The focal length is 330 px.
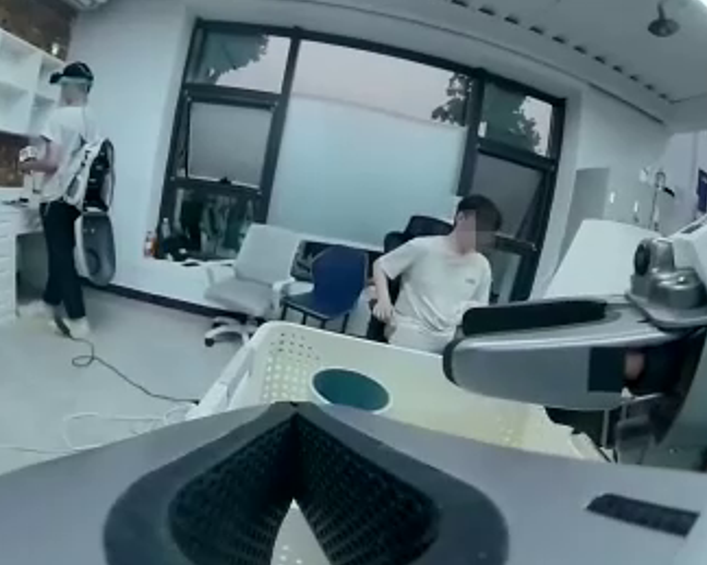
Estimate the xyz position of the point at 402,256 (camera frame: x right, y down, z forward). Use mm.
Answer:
(252, -131, 1706)

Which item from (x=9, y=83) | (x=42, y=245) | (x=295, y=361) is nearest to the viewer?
(x=295, y=361)

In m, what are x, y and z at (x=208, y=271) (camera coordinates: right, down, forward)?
(-0.998, -0.063, 2.144)

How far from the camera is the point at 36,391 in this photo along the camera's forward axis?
109.3 cm

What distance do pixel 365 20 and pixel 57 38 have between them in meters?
2.629

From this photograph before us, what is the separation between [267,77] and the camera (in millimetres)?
2442

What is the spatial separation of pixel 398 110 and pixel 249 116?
1.284m

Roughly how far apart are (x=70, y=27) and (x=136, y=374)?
9.922 ft

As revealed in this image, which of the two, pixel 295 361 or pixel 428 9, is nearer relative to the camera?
pixel 295 361

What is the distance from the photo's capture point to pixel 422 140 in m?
2.723

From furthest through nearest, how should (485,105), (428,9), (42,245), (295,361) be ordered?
(485,105)
(428,9)
(42,245)
(295,361)

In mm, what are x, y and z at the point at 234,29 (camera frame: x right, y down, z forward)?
(-975, -2236, 2287)

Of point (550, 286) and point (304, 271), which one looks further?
point (304, 271)

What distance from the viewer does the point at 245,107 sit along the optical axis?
2.475 meters

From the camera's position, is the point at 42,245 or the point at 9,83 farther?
the point at 42,245

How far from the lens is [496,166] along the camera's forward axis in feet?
9.415

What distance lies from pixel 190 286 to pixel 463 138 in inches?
105.15

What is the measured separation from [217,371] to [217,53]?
2.648 metres

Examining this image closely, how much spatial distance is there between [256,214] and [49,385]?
6.428ft

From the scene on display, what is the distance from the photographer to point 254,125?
8.275 ft

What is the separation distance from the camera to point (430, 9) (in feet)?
6.909

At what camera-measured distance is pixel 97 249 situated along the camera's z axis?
5.313ft

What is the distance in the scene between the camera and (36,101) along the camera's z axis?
1.537 m
